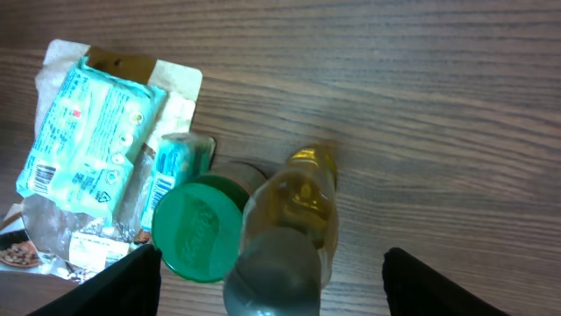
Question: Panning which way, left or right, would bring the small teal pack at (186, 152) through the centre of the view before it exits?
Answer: Left.

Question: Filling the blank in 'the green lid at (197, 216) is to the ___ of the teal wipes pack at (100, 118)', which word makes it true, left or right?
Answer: Right.

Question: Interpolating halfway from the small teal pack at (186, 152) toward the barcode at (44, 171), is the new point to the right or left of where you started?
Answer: Left.

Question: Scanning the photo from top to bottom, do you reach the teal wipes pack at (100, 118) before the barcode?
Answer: Yes.

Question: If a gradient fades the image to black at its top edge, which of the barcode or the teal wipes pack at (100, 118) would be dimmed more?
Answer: The teal wipes pack.

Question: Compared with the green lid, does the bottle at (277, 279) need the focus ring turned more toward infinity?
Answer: No.

